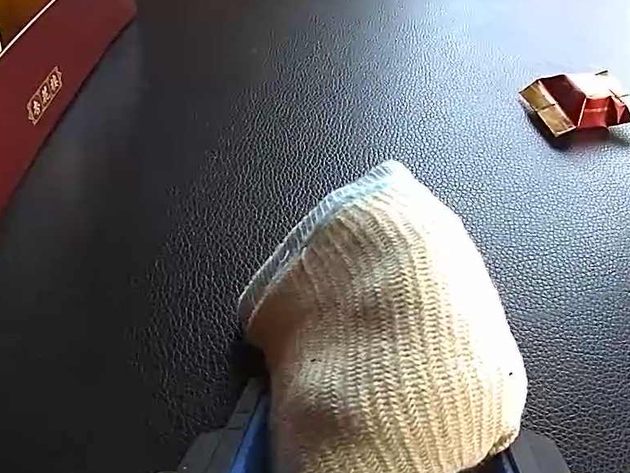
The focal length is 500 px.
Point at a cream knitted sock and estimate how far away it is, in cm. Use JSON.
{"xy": [374, 315], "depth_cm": 9.2}
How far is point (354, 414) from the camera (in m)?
0.085
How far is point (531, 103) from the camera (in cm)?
22.5
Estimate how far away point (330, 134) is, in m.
0.207
